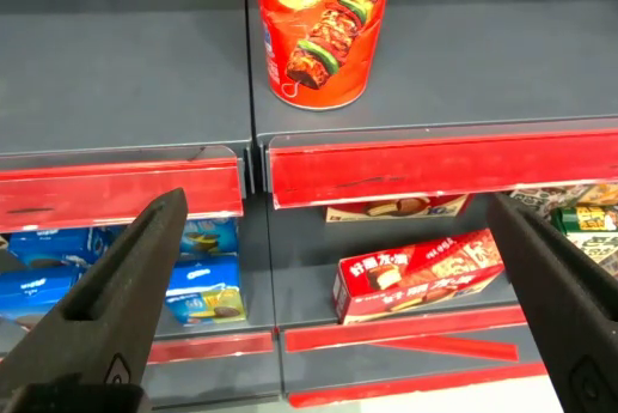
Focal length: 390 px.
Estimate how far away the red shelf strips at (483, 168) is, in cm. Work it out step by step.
Actual size ≈ 3.8 cm
Opposite edges: (482, 136), (485, 190)
Apparent size = √((485 - 482)² + (190 - 136)²) = 54 px
Depth = focal length · actual size / apparent size = 390 · 3.8 / 54 = 27.4 cm
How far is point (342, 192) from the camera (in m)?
0.258
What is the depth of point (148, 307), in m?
0.093
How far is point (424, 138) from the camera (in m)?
0.251
